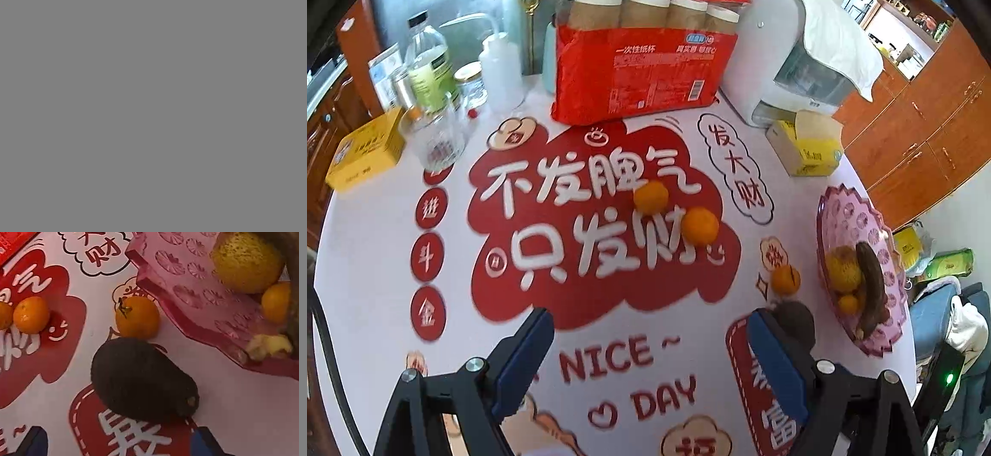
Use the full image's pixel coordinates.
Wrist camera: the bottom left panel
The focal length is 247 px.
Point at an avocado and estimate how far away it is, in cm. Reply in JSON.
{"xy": [142, 383], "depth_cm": 16.1}
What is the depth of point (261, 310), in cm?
18.2
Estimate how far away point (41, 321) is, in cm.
26.9
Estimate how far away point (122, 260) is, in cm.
28.3
